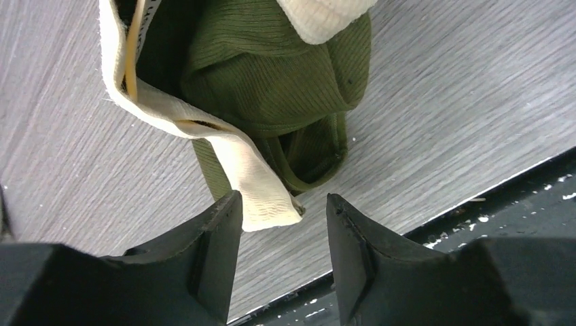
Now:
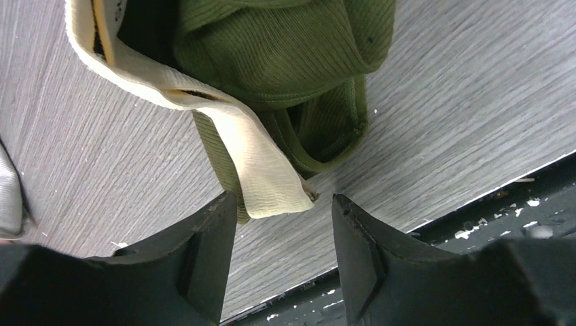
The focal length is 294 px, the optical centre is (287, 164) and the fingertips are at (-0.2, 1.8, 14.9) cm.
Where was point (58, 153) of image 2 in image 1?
[47, 168]
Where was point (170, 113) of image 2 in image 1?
[166, 134]
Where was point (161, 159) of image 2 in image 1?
[154, 177]
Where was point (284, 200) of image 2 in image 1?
[275, 214]
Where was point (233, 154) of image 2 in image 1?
[229, 174]
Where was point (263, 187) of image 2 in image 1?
[257, 203]
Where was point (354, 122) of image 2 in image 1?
[335, 148]
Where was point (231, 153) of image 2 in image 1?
[227, 173]
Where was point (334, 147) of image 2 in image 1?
[318, 170]
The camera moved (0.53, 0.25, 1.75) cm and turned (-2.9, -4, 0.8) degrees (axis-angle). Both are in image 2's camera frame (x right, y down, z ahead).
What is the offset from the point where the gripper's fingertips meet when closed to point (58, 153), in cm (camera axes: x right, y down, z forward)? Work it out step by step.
Match in image 1: (47, 168)
Lens distortion: small
With the camera's turn undone = (47, 168) rotated by (2.9, 4, -0.8) degrees = (79, 156)
Disparity in x = 79 - 58 = 21 px
Pixels from centre = 79 - 287 = -208 px
Depth = (focal length · move right - pixels from centre · move ahead) / disparity = (294 · 0.53 - (-208) · 1.75) / 21 = (155.82 - (-364)) / 21 = 519.82 / 21 = 24.8 cm
Right of the camera ≈ -19.6 cm
Down from the camera ≈ -1.0 cm
From the fingertips = (right, down, depth) - fingertips = (-19.6, -1.0, 24.8) - (-0.2, 1.8, 14.9) = (-19.4, -2.8, 9.9) cm
Would the fingertips close on that exact spot? no
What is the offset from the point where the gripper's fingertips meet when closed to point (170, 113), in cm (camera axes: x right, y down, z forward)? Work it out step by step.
Match in image 1: (166, 134)
Lens distortion: small
With the camera's turn undone = (166, 134) rotated by (2.9, 4, -0.8) degrees = (188, 121)
Disparity in x = 188 - 170 = 18 px
Pixels from centre = 188 - 287 = -99 px
Depth = (focal length · move right - pixels from centre · move ahead) / disparity = (294 · 0.53 - (-99) · 1.75) / 18 = (155.82 - (-173.25)) / 18 = 329.07 / 18 = 18.3 cm
Right of the camera = (x - centre x) · depth / focal length = (170 - 287) · 18.3 / 294 = -7.3 cm
Down from the camera = (y - centre y) · depth / focal length = (113 - 164) · 18.3 / 294 = -3.2 cm
From the fingertips = (right, down, depth) - fingertips = (-7.3, -3.2, 18.3) - (-0.2, 1.8, 14.9) = (-7.1, -5.0, 3.4) cm
Would the fingertips close on that exact spot? no
